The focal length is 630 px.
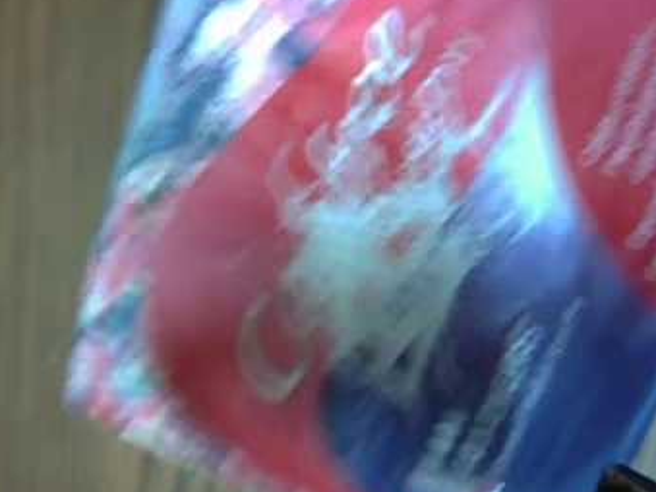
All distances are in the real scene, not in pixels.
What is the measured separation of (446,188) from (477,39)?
1.10 inches

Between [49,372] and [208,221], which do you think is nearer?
[208,221]

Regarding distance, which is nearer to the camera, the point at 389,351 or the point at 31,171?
the point at 389,351

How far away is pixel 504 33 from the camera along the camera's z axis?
11.9cm

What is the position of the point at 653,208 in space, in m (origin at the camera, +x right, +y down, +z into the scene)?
(0.059, -0.007, 0.118)

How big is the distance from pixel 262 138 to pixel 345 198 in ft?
0.069

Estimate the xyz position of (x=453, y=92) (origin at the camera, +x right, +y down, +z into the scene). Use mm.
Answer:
(23, -29, 122)

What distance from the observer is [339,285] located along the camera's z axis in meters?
0.130

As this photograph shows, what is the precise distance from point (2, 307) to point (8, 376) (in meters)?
0.025

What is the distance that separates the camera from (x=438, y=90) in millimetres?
122

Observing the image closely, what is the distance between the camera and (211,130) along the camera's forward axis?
13.1 cm

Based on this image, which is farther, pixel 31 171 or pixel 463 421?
pixel 31 171

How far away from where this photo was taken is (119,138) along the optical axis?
0.187 m

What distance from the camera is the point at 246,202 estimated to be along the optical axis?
131 mm

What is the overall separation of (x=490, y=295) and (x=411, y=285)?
0.015 m

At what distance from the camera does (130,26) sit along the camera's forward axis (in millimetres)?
182

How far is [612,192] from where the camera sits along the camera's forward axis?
11.9 cm

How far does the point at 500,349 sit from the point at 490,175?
34mm

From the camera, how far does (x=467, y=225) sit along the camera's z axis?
0.124m

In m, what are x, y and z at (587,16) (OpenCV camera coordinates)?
(0.046, -0.041, 0.116)

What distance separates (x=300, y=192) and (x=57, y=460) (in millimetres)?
145
